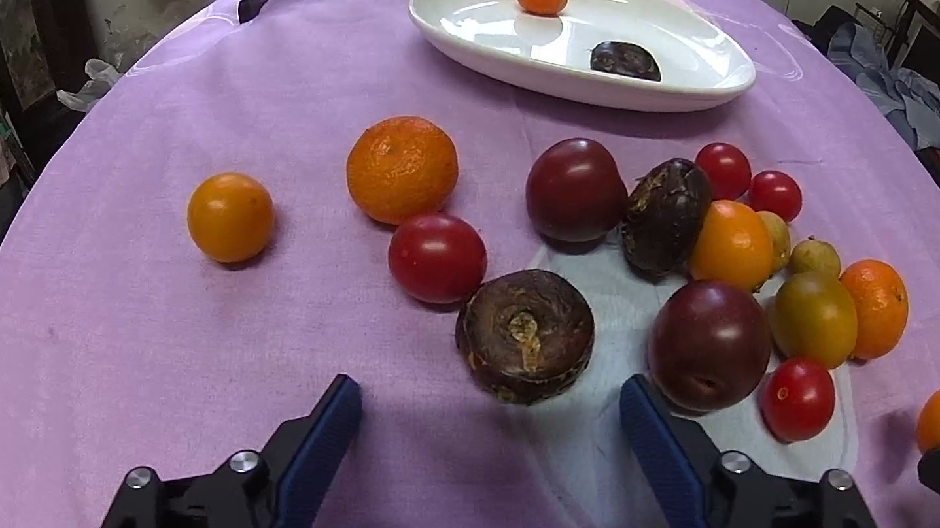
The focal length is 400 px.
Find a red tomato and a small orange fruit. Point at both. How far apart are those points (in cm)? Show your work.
Red tomato: pixel (437, 258), depth ~ 12.2 cm
Small orange fruit: pixel (401, 166), depth ~ 13.9 cm
Gap in the image plane ~ 3.7 cm
Depth gap = 13.9 - 12.2 = 1.7 cm
Distance = sqrt(gap in the image plane**2 + depth gap**2) = sqrt(3.7**2 + 1.7**2) = 4.1 cm
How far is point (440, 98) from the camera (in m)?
0.210
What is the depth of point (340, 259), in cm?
14.8
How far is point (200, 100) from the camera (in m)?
0.213
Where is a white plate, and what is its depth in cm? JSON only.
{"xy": [467, 14], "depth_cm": 27.1}
